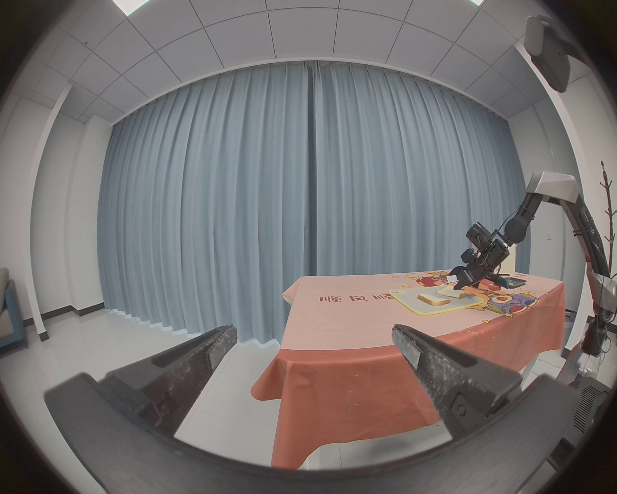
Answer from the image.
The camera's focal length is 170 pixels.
Query: Quick one: the surface at (182, 263) nearer the lens than the surface at (284, 379)?
Result: no
Query: Distance of the surface at (297, 151) from the lens?
Result: 1.27 metres
Query: I'd like the distance from the camera to the surface at (311, 355).
Result: 0.24 metres
Query: how far away is the surface at (284, 211) from the camera in this shot
Result: 1.29 metres
Query: The surface at (260, 242): more than 0.7 metres from the lens or not?
Result: yes
Query: distance from camera to the surface at (242, 269)?
Result: 1.33 metres
